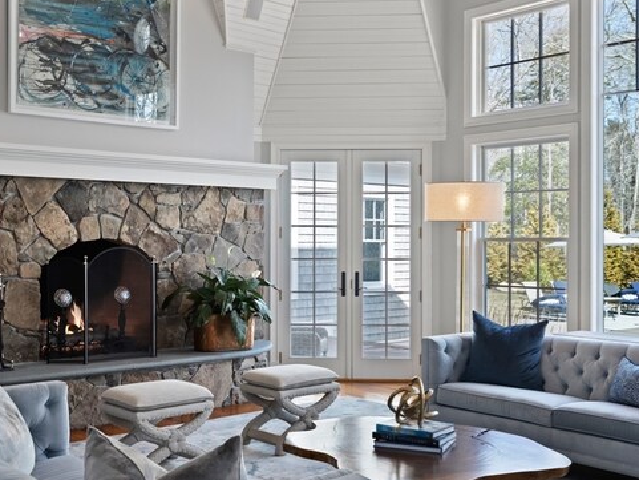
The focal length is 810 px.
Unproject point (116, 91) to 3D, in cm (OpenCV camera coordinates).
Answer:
(-151, -110, 595)

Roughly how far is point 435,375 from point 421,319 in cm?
228

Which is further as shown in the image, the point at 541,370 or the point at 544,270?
the point at 544,270

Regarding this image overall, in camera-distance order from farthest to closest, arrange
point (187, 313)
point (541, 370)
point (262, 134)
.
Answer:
point (262, 134) → point (187, 313) → point (541, 370)

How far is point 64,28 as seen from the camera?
5640 mm

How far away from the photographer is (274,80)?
7246 mm

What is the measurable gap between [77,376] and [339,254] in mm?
2898

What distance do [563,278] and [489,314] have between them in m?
0.82

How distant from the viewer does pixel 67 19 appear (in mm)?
5653

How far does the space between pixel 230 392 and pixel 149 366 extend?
0.90m

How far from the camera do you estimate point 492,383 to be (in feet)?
16.7

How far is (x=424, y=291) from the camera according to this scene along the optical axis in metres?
7.42

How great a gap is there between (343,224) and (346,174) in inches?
17.9

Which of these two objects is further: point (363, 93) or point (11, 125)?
point (363, 93)

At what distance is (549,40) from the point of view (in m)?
6.68

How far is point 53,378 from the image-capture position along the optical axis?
5.08 metres

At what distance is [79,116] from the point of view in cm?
576

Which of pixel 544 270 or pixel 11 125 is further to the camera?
pixel 544 270

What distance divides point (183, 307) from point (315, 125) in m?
2.14

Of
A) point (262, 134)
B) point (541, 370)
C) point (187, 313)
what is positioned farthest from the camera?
point (262, 134)

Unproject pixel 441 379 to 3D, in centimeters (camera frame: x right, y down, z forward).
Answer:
(77, 89, 517)

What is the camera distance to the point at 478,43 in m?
7.17

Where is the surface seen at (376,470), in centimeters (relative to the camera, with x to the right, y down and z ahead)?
(23, 93, 328)
